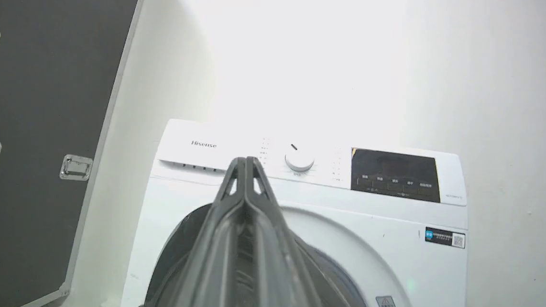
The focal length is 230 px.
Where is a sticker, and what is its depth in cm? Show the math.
Location: (447, 238)
Endpoints: (425, 233), (465, 241)
Size in the image = sqrt((465 - 425)**2 + (241 - 233)**2) = 41 px
Physical size ~ 6.7 cm
Distance = focal length * physical size / size in the image = 230 * 6.7 / 41 = 37.6 cm
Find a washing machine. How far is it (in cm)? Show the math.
Location: (368, 200)
Endpoints: (138, 224), (467, 224)
Size in the image = 467 - 138 = 329 px
Physical size ~ 59.1 cm
Distance = focal length * physical size / size in the image = 230 * 59.1 / 329 = 41.3 cm
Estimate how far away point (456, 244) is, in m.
0.377
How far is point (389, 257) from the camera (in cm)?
38.8
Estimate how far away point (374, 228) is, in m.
0.397
